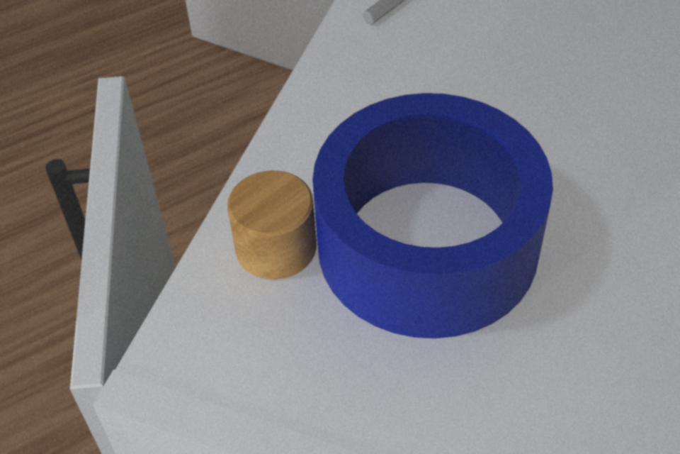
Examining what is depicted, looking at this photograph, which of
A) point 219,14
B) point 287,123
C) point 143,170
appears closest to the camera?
point 287,123

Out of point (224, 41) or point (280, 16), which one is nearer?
point (280, 16)

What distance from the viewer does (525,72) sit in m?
0.533

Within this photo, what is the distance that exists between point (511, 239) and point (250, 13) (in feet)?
1.496

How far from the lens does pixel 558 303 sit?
17.35 inches

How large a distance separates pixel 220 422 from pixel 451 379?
0.098 m

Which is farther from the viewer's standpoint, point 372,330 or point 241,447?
point 372,330

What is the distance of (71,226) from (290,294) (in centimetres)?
19.5

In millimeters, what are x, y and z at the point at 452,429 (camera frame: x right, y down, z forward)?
(46, 82, 404)

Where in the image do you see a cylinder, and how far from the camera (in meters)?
(273, 224), 0.430 meters

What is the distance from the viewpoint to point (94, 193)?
48.9 cm

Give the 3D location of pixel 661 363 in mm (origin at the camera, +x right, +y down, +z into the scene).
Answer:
(136, 58, 420)

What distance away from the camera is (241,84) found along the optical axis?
82.1cm

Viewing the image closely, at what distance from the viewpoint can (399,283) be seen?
40.3 centimetres

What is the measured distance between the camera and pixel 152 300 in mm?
571

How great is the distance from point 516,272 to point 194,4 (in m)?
0.497

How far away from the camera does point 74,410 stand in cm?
63.8

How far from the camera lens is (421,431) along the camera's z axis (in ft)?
1.326
